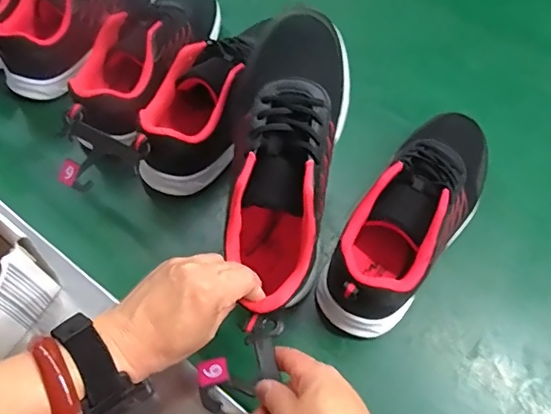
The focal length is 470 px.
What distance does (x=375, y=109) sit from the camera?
1.751ft

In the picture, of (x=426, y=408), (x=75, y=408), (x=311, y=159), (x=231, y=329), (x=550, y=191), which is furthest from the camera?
(x=550, y=191)

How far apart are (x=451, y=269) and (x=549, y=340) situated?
107 mm

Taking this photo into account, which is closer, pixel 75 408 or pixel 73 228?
pixel 75 408

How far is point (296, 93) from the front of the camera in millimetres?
388

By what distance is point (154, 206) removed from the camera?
51.9 centimetres

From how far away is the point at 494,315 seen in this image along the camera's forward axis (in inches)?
17.59

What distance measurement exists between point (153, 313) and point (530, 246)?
38.5 centimetres

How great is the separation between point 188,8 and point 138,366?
1.463 feet

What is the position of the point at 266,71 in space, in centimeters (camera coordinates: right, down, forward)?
(-0.8, -11.8, 40.9)

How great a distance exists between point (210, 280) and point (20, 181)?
12.26 inches

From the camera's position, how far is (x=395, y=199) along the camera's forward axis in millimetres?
442

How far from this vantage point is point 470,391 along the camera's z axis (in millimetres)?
411

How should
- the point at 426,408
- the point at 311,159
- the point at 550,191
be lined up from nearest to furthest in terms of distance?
the point at 311,159, the point at 426,408, the point at 550,191

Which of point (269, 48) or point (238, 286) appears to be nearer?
point (238, 286)

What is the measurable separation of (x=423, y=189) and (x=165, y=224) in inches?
10.94

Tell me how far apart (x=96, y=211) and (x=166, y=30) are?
217mm

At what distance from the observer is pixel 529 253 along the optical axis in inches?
19.03

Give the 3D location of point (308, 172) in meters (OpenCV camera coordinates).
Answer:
(0.026, -0.027, 0.362)

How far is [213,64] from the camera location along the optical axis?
51.3 centimetres

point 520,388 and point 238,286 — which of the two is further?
point 520,388

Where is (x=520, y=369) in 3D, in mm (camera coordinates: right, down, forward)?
(218, 144, 421)

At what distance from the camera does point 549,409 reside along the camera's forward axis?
0.405m
